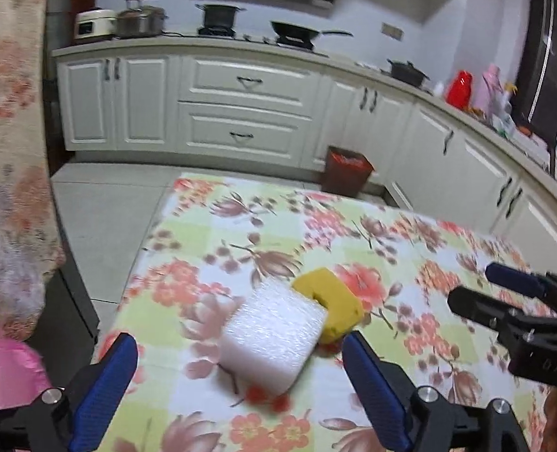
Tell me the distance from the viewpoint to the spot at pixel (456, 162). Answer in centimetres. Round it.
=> The range from the camera to the spot at pixel (456, 162) is 116cm.
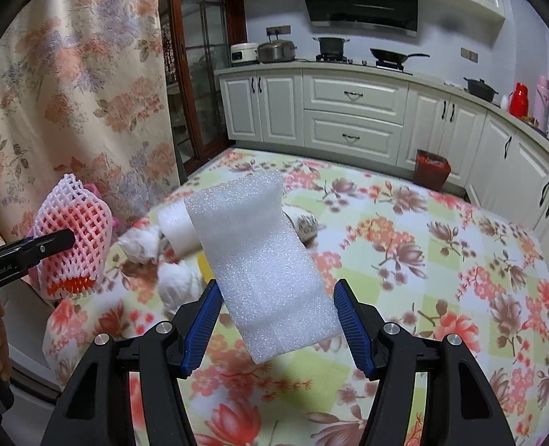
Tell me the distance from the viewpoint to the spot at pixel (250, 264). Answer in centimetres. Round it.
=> The range from the camera to the spot at pixel (250, 264) is 11cm.
